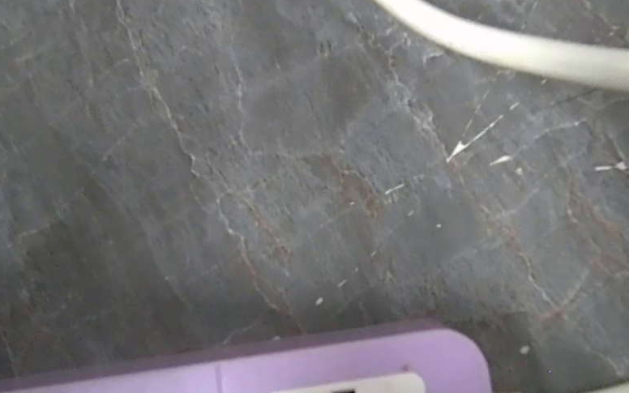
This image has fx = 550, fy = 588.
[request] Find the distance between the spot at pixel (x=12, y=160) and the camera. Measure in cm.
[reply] 15.2 centimeters.
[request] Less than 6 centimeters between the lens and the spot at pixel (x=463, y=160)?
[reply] No.
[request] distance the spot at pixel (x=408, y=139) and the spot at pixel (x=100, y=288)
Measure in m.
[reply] 0.088 meters.
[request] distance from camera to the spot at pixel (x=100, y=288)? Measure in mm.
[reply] 146 millimeters.
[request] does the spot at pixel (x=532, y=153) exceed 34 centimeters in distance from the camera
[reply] No.
